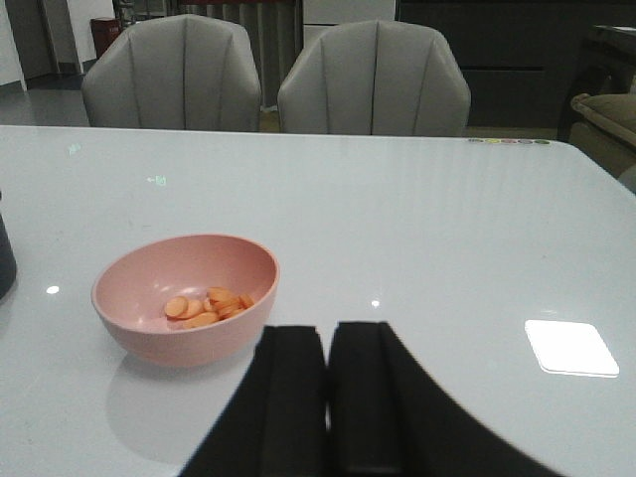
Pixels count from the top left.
Input: Say how far the surface at column 618, row 113 is from the surface at column 29, row 198. In m, please.
Output: 1.4
Input: For this image, is the surface at column 404, row 50 less than 0.6 m away from the camera?
Output: No
Input: which is nearer, the surface at column 618, row 113 or the surface at column 233, row 239
Output: surface at column 233, row 239
Input: For my depth test, please say which of the surface at column 207, row 126 and the surface at column 29, row 198 is the farther object.
Output: surface at column 207, row 126
